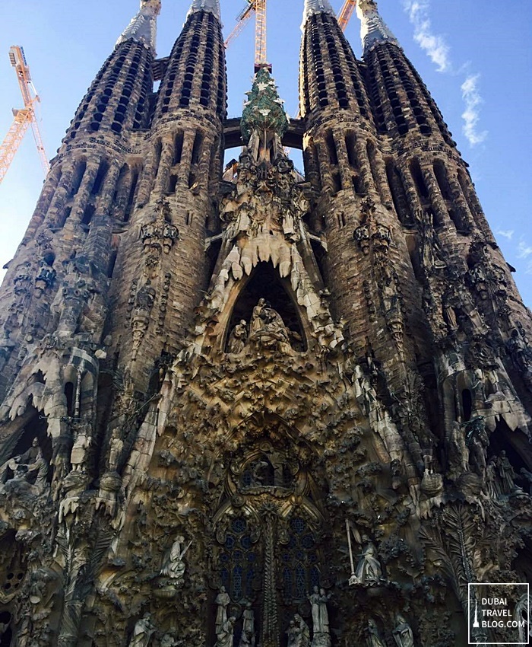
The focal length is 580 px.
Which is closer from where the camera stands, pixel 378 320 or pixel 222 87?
pixel 378 320

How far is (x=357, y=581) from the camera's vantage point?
10.2m

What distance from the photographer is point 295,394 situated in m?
13.0

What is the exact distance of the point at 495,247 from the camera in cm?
1731

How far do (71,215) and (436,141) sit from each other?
42.7 ft

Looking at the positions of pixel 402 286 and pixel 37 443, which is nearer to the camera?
pixel 37 443

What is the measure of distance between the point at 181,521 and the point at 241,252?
6851 mm

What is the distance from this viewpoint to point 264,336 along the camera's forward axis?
43.7 feet

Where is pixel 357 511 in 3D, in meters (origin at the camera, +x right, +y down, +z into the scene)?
(1.76, 3.61, 11.19)

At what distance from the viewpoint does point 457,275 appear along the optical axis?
14.9 metres

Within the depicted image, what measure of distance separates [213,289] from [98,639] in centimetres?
763

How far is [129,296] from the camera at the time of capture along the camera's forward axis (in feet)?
51.8

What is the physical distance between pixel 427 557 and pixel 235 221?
379 inches

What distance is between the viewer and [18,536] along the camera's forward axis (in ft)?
33.9

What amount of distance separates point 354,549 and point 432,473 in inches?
85.0

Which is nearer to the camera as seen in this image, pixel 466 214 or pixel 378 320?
pixel 378 320

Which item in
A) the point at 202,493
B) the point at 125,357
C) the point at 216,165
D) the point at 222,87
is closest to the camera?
the point at 202,493

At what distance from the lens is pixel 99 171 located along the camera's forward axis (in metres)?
20.6

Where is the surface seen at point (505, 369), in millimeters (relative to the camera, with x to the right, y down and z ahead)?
(5280, 1016, 12867)

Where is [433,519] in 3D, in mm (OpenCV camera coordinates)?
(2944, 3438, 10234)

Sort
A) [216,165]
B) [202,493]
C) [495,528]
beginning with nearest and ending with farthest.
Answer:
[495,528] < [202,493] < [216,165]

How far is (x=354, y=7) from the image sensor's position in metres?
45.5

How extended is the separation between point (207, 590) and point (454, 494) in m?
5.11
